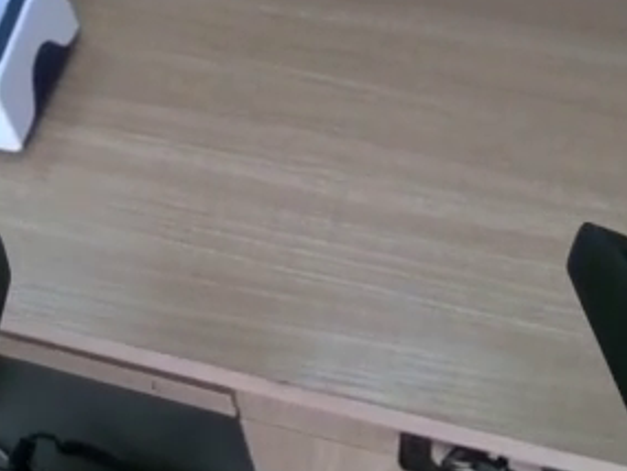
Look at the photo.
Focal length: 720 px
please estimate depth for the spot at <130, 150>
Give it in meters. 0.443
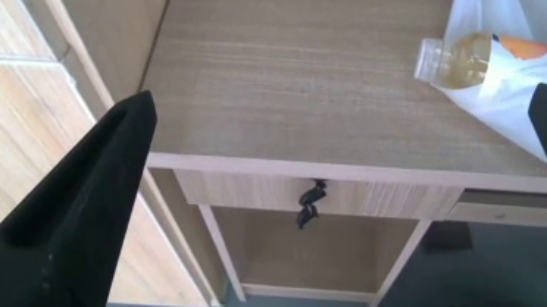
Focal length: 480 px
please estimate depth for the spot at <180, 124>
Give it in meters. 0.429
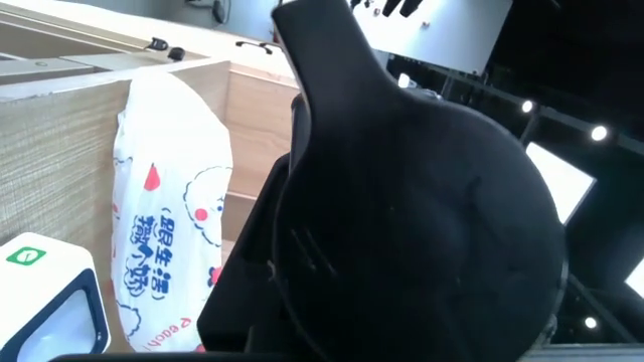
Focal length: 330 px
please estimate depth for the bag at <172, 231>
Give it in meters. 0.359
